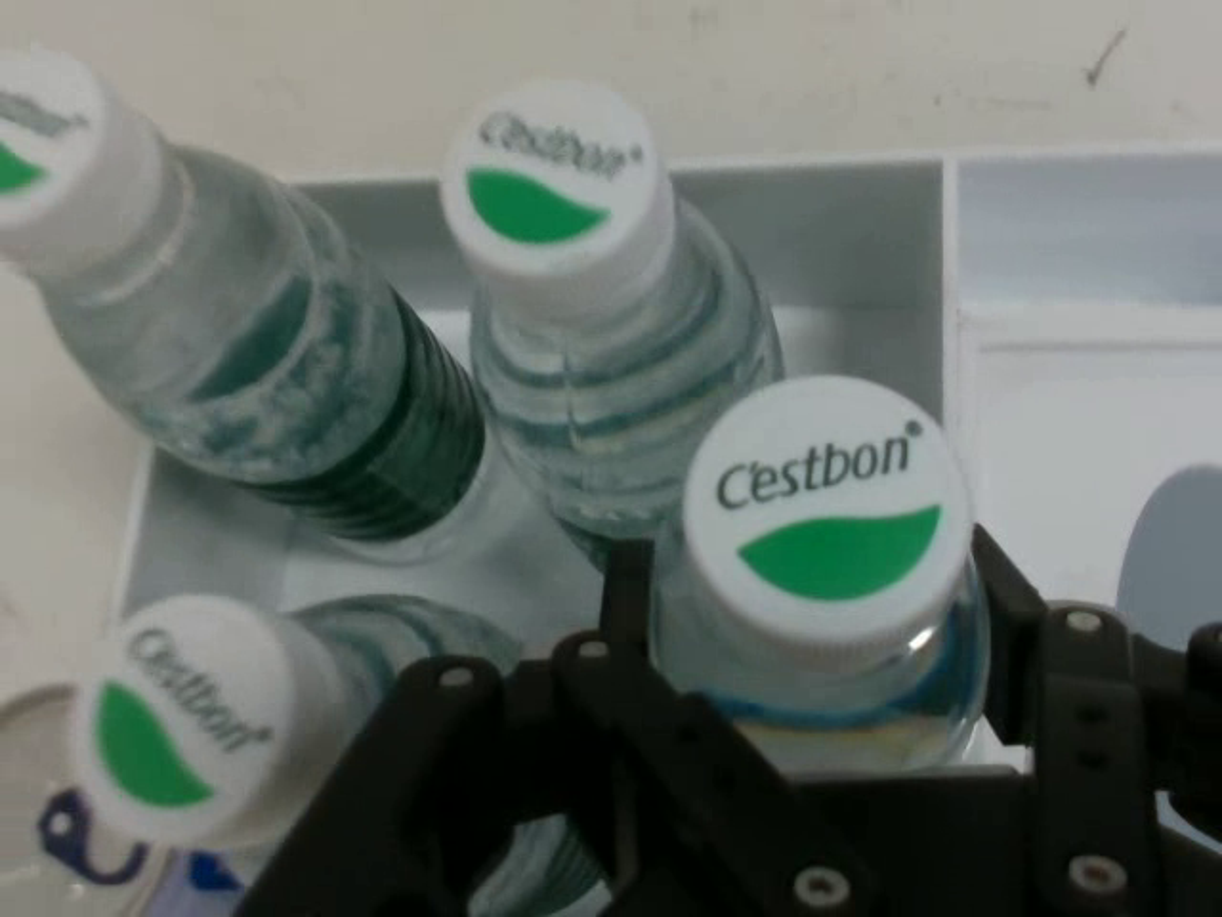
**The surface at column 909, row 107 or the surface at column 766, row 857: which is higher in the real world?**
surface at column 766, row 857

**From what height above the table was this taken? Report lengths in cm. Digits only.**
32.3

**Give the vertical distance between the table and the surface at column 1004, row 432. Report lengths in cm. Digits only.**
7.8

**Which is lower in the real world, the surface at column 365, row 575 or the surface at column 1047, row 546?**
surface at column 365, row 575

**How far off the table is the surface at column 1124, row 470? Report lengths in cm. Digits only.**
7.8

